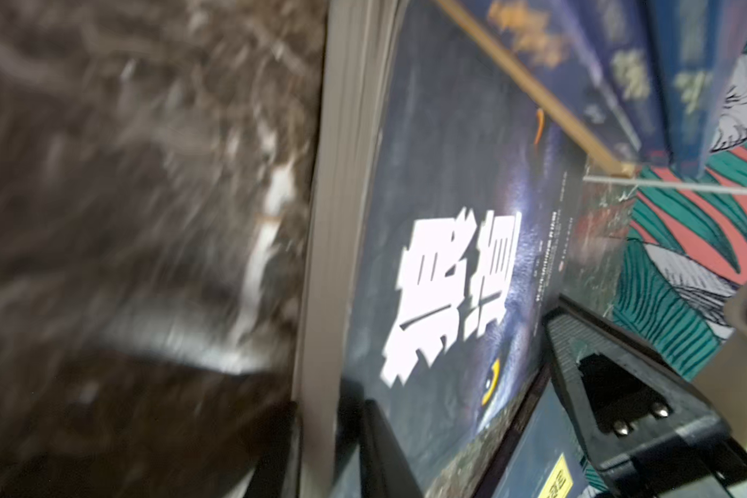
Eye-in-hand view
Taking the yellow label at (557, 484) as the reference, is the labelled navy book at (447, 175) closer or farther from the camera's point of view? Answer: closer
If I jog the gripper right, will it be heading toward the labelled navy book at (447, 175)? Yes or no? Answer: yes
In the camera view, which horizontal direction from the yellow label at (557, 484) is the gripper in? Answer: left
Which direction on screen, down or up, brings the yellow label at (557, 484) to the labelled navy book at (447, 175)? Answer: up
